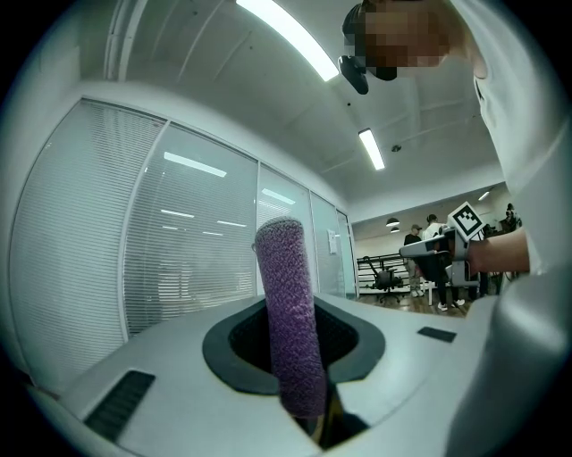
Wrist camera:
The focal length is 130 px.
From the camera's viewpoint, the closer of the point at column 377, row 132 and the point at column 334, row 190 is the point at column 377, row 132.
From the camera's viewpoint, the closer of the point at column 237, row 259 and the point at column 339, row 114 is the point at column 237, row 259.
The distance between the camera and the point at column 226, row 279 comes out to 1044 mm.
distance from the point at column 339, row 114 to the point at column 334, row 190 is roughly 1819 mm
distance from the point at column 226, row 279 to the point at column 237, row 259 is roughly 205 mm
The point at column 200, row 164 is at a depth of 1055 mm.
